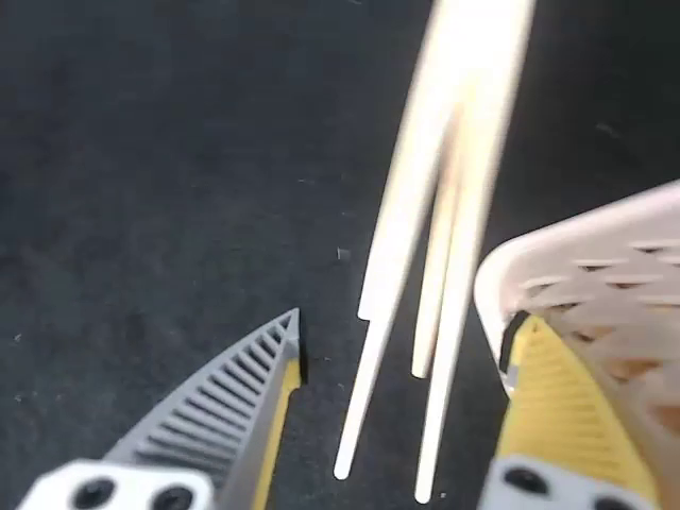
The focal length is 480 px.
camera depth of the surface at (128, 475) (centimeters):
7.4
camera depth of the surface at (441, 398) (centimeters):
19.2
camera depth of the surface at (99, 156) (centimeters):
17.6
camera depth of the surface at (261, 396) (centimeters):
10.0
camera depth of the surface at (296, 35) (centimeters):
16.4
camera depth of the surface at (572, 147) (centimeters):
17.0
